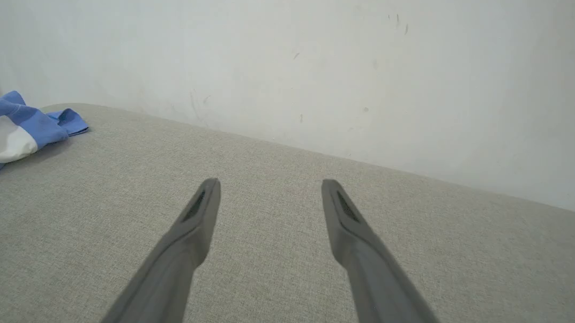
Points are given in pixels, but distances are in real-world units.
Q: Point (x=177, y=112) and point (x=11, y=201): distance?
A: They're about 410 mm apart.
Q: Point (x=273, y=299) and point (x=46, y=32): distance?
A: They're about 820 mm apart.
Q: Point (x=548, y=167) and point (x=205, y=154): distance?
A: They're about 622 mm apart.
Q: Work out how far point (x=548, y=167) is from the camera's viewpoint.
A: That's 503 mm.
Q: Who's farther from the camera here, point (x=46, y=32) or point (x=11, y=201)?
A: It's point (x=46, y=32).
